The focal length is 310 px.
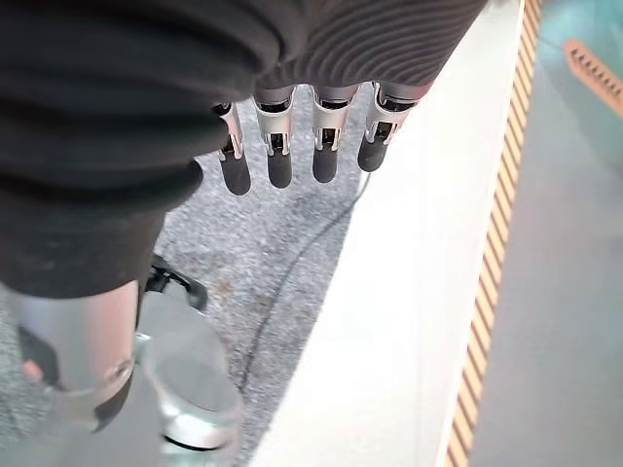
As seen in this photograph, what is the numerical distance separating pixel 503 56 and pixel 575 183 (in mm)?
496

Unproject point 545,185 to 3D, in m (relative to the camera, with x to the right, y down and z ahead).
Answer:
(0.806, -0.207, 1.007)

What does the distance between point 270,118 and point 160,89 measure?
98mm

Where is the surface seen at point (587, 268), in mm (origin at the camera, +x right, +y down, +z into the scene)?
(965, 64, 1027)

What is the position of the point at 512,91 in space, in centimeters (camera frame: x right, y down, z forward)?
(70.8, -51.9, 102.0)

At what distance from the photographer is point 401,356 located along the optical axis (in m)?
0.757

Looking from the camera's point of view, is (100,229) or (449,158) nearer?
(100,229)

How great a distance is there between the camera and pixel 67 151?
1.62 inches

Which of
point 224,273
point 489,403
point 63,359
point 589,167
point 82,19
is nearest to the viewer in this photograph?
point 82,19

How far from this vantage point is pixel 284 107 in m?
0.133

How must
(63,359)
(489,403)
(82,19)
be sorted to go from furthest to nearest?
(489,403)
(63,359)
(82,19)

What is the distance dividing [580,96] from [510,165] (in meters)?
0.545

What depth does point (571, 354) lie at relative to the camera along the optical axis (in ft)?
3.133

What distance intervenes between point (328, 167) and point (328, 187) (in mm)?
529

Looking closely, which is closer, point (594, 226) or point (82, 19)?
point (82, 19)

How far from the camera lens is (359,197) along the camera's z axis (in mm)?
742

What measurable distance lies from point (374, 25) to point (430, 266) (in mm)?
819

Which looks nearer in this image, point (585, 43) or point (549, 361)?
point (549, 361)

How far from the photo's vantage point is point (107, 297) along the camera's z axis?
6.0 cm

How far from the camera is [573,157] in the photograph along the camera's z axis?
1079 mm

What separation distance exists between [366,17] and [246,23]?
1.52 inches

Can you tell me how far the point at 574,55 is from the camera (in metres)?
1.177

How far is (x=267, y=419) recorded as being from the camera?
61.8cm
